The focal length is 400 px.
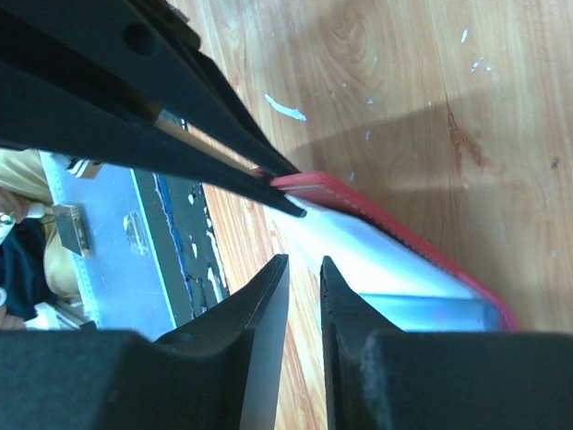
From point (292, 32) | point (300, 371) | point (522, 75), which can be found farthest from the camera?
point (300, 371)

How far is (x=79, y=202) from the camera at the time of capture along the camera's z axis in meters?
0.586

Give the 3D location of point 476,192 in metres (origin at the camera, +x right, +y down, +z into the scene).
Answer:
(0.068, -0.008, 0.137)

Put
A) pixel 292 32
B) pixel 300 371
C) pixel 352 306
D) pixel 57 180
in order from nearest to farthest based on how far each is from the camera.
pixel 352 306 → pixel 292 32 → pixel 300 371 → pixel 57 180

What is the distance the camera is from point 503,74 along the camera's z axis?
121 millimetres

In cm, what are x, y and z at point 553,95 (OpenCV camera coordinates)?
(8.0, -3.6, 11.2)

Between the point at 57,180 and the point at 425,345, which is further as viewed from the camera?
the point at 57,180

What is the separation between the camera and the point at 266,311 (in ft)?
0.303

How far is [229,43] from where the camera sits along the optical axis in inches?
9.12

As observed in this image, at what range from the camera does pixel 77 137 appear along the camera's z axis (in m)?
0.114

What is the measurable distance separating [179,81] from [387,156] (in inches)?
3.45

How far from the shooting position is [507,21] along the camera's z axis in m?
0.117

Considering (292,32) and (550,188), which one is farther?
(292,32)

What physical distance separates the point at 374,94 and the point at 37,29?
0.377 ft

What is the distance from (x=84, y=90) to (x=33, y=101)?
0.013m

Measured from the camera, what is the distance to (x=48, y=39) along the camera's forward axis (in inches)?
4.22

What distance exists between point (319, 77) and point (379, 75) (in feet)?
0.113

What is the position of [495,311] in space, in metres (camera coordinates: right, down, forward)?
(0.074, 0.034, 0.134)

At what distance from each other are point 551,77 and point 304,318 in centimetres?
17.6

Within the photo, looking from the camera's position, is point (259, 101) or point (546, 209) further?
point (259, 101)

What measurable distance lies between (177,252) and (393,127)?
9.81 inches

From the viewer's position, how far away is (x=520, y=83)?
0.118 m

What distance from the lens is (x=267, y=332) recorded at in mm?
92
